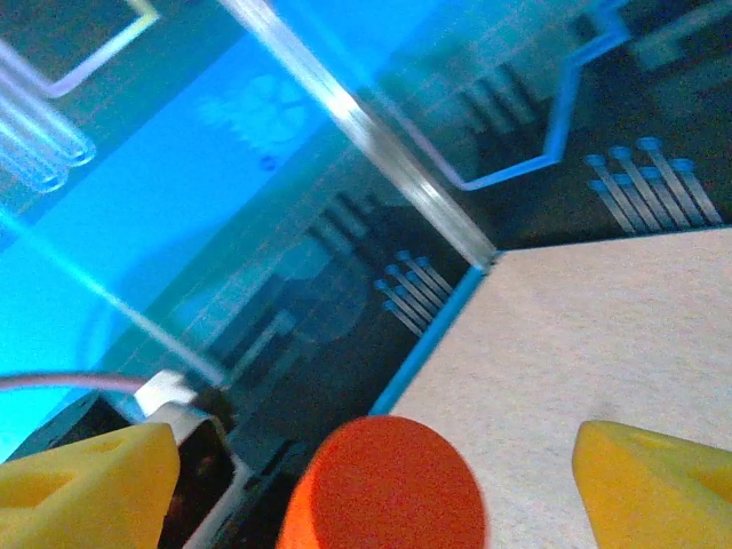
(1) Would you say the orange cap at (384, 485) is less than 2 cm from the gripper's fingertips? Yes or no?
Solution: no
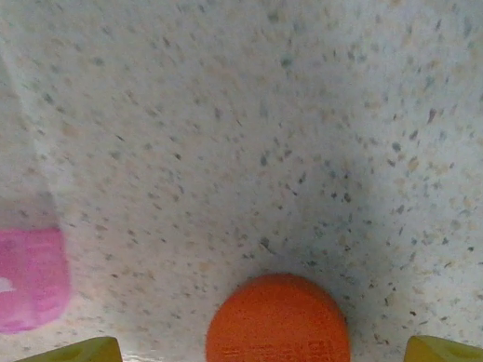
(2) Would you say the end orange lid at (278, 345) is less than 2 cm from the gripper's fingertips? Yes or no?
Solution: no
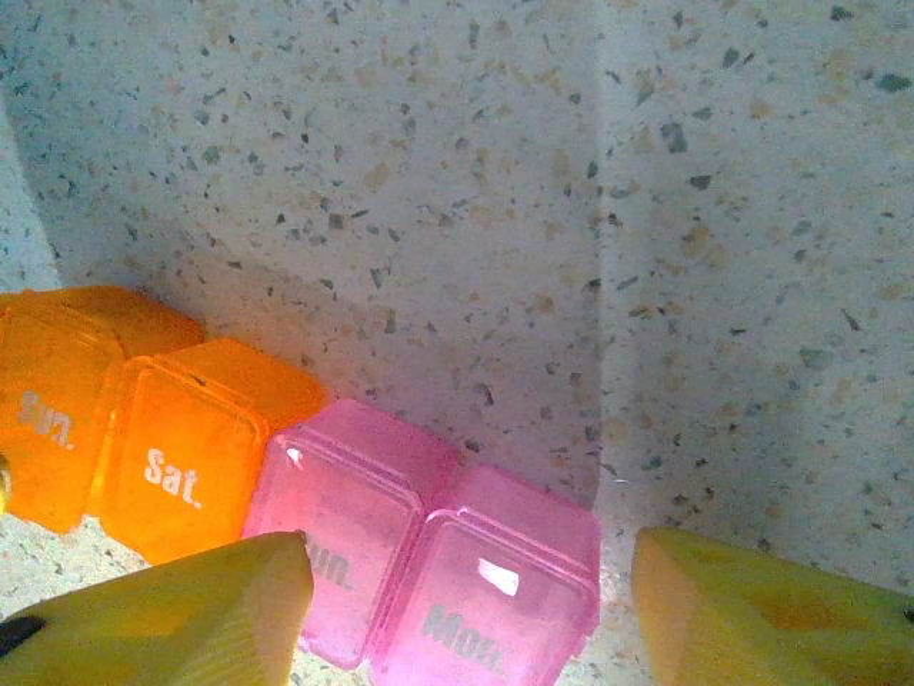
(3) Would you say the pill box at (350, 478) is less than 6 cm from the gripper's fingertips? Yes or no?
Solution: yes
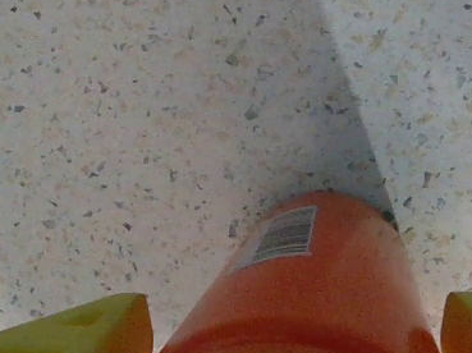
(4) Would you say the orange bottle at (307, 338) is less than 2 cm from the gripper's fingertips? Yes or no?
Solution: no
